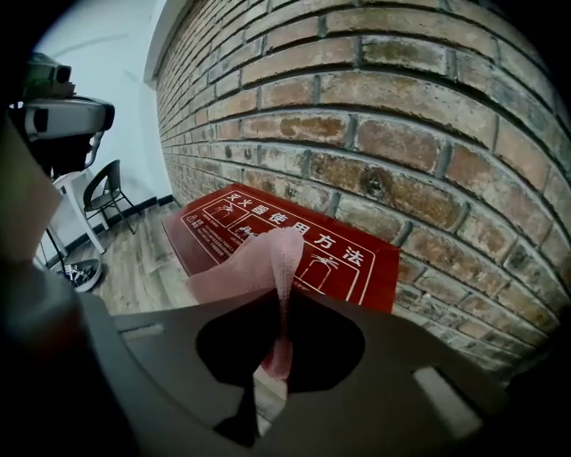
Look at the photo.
**Distance between the point at (190,232) and the point at (236,186) please
[cm] Use a full sentence.**
The vector from the point at (190,232) to the point at (236,186) has a length of 15.6 centimeters.

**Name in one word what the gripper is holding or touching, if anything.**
Cloth

**Find the real distance, not the image one, between the point at (202,278) and the box at pixel (338,259). [cm] Use a full sentence.**
The straight-line distance between the point at (202,278) and the box at pixel (338,259) is 14.7 centimeters.

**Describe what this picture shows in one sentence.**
A wrist or gripper camera looks past dark gripper parts and a pink cloth at a red surface with white Chinese writing, beside a brick wall in a room with a wooden-looking floor and a dark chair.

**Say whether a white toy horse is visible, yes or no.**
No, there isn't one.

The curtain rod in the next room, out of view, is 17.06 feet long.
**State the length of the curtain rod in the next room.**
17.06 feet

